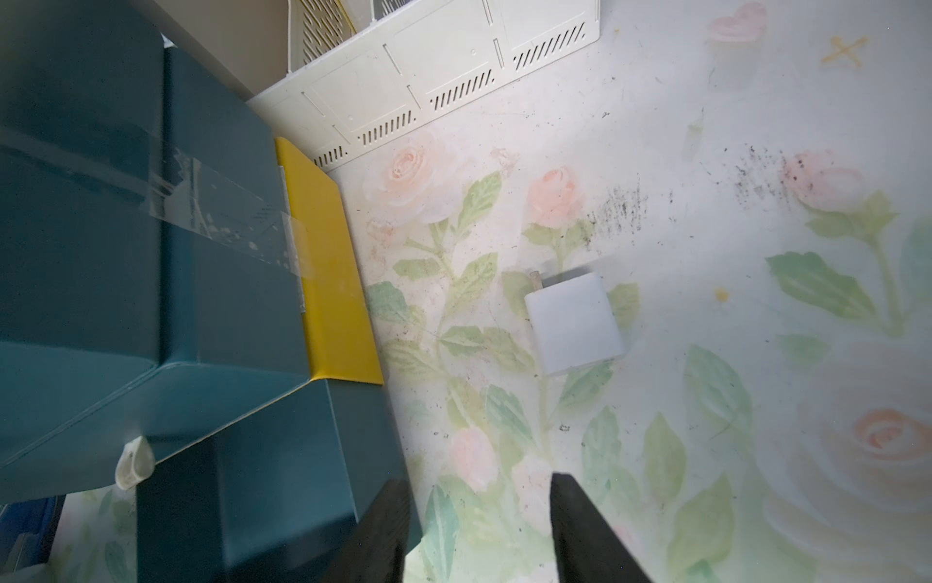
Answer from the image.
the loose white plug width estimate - 47 mm.
